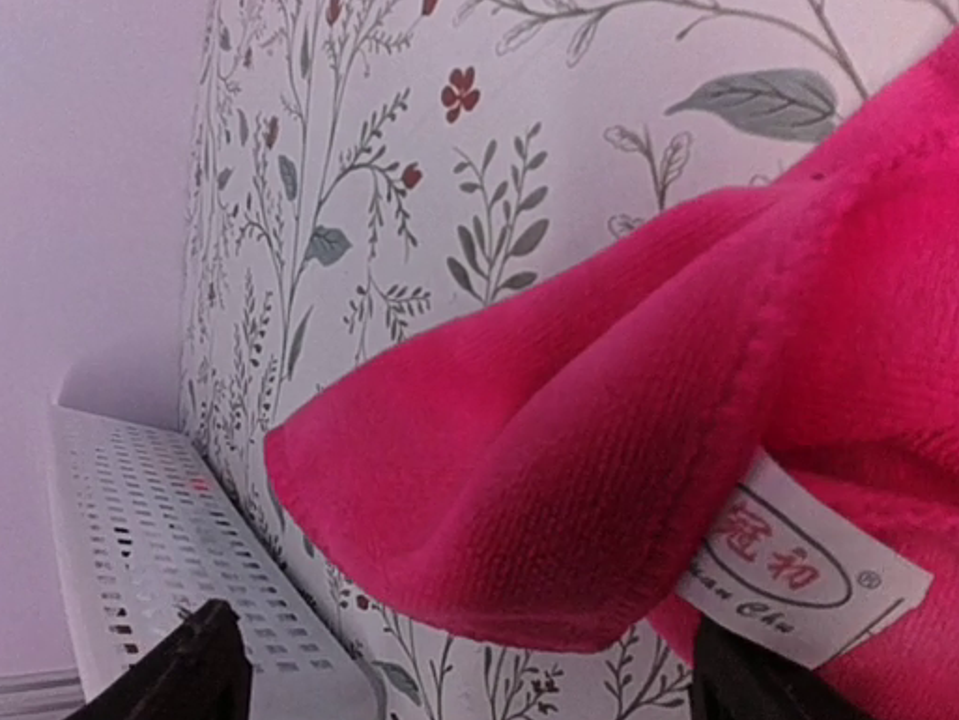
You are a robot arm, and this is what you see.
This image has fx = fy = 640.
| the towel at (520,475) lateral position vs fingertips | right by 0.7cm |
| Aim at the towel at (520,475) image vertical direction | up |
